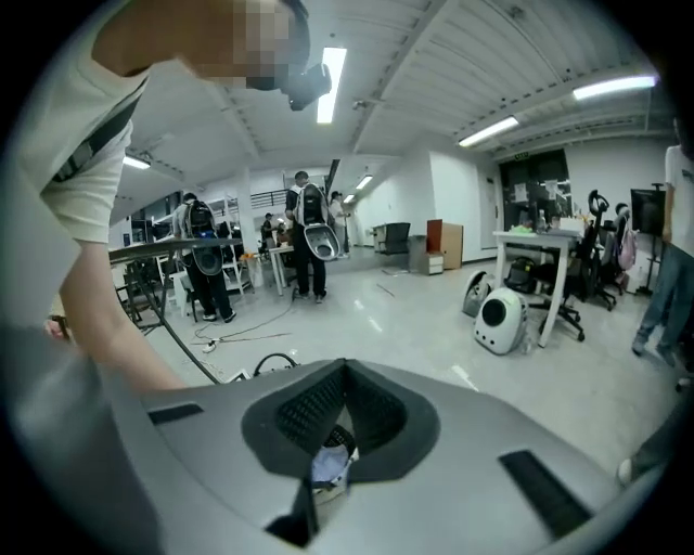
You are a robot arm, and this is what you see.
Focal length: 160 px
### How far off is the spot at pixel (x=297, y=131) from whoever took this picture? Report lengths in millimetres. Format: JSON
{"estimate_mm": 2292}

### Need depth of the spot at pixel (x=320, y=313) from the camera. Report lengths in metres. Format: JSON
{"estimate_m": 1.781}

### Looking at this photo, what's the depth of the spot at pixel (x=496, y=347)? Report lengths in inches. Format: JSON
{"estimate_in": 30.8}

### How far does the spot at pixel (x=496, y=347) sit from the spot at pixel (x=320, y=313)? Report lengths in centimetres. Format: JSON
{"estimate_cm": 160.7}

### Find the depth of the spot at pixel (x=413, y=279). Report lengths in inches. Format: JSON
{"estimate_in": 104.6}

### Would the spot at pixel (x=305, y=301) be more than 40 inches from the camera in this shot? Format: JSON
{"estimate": true}

